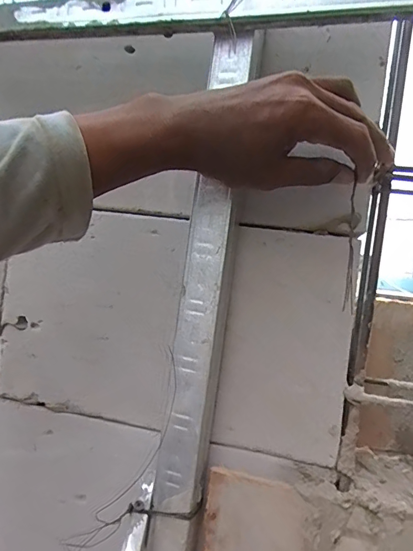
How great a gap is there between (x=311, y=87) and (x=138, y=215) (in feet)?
0.65

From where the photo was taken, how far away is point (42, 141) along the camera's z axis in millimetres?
248

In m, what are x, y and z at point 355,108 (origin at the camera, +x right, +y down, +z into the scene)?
(0.106, -0.119, 0.292)

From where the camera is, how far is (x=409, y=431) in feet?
1.44

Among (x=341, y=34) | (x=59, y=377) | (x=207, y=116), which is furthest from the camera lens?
(x=59, y=377)

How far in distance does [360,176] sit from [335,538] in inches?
11.36

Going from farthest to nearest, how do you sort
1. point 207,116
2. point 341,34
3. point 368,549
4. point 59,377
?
1. point 59,377
2. point 341,34
3. point 368,549
4. point 207,116

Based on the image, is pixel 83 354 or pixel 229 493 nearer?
pixel 229 493

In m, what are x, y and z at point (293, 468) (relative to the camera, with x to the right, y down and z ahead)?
(0.076, 0.168, 0.359)

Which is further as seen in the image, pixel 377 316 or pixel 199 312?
pixel 377 316

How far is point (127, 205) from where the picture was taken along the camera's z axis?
1.300 feet

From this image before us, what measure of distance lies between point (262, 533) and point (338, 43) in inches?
16.79

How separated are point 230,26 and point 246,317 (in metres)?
0.24

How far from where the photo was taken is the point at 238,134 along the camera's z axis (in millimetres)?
283

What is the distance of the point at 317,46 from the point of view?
0.36 meters

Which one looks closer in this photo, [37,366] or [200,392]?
[200,392]

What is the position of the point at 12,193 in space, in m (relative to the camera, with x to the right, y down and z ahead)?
(-0.116, -0.049, 0.246)

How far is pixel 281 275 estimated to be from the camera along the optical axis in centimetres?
35.8

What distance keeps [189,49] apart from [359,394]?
1.123 ft

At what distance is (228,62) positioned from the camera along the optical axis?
1.131ft

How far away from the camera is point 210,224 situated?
34.5 centimetres

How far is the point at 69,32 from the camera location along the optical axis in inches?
14.30

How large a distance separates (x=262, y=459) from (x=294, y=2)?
1.244ft
